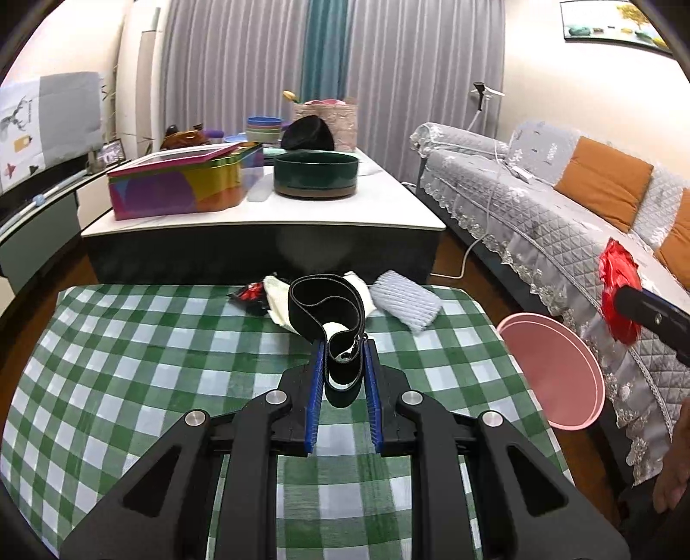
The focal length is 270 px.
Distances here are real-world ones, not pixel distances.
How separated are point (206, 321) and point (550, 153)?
72.99 inches

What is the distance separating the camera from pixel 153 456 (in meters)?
0.042

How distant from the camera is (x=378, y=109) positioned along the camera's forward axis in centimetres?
176.0

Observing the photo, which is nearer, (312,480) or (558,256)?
(312,480)

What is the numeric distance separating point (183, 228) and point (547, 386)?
709 mm

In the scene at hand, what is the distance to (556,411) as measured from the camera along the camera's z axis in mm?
358

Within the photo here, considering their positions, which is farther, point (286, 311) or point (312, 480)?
point (286, 311)

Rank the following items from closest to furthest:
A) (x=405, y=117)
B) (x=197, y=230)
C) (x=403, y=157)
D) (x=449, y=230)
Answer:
(x=197, y=230), (x=449, y=230), (x=405, y=117), (x=403, y=157)

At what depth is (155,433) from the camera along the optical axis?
0.553 ft

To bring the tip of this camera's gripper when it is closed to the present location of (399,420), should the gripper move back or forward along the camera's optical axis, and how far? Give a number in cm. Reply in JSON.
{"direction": "back", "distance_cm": 6.3}

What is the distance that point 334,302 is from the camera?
0.129 m

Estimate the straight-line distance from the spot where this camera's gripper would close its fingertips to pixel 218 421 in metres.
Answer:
0.076

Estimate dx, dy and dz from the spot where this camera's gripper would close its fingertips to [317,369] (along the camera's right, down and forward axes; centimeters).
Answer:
(-1.0, -0.4, -4.1)

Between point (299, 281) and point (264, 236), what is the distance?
8.41 inches

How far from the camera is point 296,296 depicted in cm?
13.2

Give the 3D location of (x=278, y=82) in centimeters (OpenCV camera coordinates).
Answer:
(-49.9, -149.0, 153.6)

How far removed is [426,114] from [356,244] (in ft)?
6.768

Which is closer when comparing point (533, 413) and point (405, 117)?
point (533, 413)

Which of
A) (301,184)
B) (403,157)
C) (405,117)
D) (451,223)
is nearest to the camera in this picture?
(301,184)

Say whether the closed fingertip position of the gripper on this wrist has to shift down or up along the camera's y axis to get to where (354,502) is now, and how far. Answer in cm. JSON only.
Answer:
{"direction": "down", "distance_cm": 13.5}

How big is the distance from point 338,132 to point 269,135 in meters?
0.216

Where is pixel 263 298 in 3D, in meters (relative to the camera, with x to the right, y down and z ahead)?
(-0.100, 0.021, 0.314)

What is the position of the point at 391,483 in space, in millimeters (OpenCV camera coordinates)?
(37, 163, 165)

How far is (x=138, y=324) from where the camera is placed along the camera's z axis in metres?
0.272

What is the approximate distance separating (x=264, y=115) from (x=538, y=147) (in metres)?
1.965

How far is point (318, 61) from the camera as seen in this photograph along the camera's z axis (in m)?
1.456

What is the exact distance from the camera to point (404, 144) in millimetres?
1942
